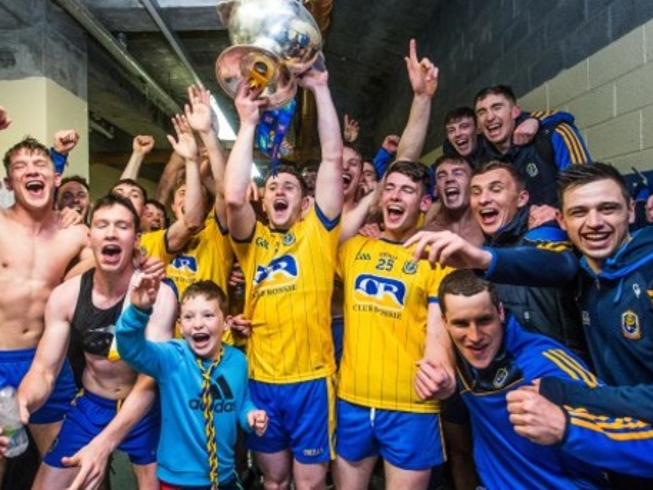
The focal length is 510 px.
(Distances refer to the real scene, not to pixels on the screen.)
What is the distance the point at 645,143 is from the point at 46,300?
3.10m

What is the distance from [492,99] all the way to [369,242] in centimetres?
122

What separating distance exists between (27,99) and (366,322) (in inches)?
140

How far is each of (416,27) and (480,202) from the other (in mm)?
4909

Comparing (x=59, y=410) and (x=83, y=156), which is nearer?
(x=59, y=410)

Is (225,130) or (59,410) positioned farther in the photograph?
(225,130)

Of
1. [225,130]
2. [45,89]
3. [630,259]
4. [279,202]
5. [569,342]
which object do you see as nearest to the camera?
[630,259]

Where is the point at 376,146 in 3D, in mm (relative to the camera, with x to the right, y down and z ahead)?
(1016, -2017, 10540)

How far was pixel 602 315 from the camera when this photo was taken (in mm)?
1704

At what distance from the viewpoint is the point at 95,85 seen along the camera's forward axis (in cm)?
604

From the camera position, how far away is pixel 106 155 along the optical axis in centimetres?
1032

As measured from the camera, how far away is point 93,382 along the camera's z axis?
2.38m

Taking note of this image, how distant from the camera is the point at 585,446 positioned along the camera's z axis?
1.41 metres

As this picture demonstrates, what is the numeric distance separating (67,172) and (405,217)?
3363mm

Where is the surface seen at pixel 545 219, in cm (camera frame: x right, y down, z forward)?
(92, -11, 220)

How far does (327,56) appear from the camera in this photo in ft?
25.9

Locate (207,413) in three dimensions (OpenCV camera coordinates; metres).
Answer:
(-0.49, 0.70, 2.10)

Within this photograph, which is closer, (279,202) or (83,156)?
(279,202)

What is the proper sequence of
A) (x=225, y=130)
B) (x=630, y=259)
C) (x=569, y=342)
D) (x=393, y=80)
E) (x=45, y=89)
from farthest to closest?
(x=225, y=130)
(x=393, y=80)
(x=45, y=89)
(x=569, y=342)
(x=630, y=259)

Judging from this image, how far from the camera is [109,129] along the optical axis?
8920 millimetres

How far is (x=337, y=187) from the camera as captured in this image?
2.53 m

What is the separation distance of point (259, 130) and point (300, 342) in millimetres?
1130

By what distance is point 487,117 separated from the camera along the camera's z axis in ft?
10.1
